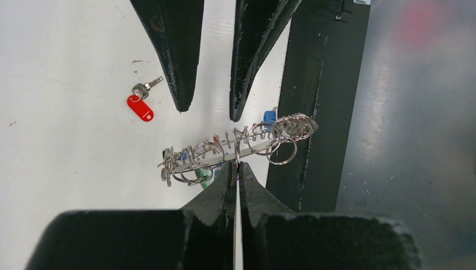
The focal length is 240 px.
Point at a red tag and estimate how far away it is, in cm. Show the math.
Position in the image: (137, 105)
Opposite edges: (129, 96), (150, 119)
Size in pixels = √((150 − 129)² + (119 − 96)²) = 31 px
True size ≈ 4.7 cm
Distance = focal length × true size / size in pixels = 240 × 4.7 / 31 = 36.4 cm
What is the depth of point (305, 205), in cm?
41.2
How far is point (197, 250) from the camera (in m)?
0.041
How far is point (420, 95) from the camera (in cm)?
41.5
